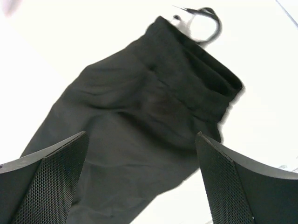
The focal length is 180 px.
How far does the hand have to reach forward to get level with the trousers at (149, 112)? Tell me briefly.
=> 89 millimeters forward.
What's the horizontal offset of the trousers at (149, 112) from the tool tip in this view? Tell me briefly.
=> It's 6 millimeters to the right.
